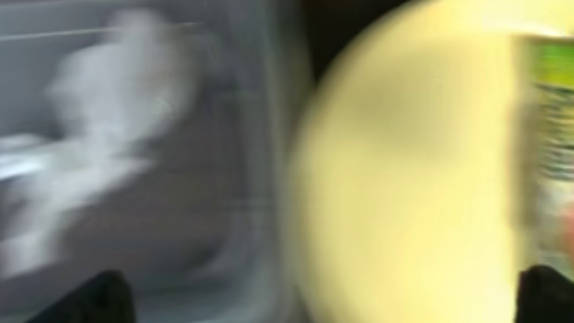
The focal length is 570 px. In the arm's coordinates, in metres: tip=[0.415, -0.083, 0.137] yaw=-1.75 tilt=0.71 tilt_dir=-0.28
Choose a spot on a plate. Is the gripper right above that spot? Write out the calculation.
Plate: at (410, 219)
Going straight down, the gripper lands at: (288, 265)
Error right in the picture ≈ 0.051 m
Error up in the picture ≈ 0.018 m
Picture right, in the arm's axes = (cos(yaw), sin(yaw)) = (cos(-1.75), sin(-1.75)) = (-0.178, -0.984)
Picture up, in the arm's axes = (-sin(yaw), cos(yaw)) = (0.984, -0.178)
Move = error right × picture right + error up × picture up = 0.051 × (-0.178, -0.984) + 0.018 × (0.984, -0.178) = (0.009, -0.053) m
Target = tip + move = (0.415, -0.083) + (0.009, -0.053) = (0.424, -0.136) m
Length of the move = √(0.009² + (-0.053)²) = 0.054 m
Lined up (within 0.02 m)? 0.054 ≥ 0.02, so no
